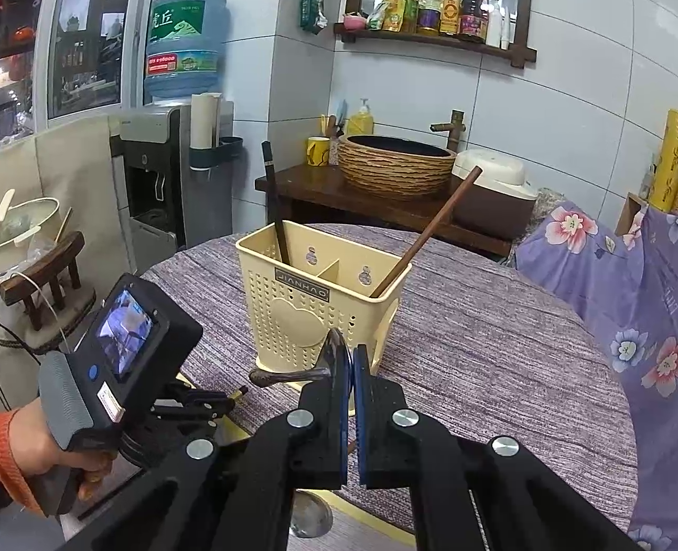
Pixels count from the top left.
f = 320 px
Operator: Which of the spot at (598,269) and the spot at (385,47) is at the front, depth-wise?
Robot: the spot at (598,269)
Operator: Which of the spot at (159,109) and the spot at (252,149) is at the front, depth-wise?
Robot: the spot at (159,109)
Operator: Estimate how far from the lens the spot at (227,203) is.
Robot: about 114.0 centimeters
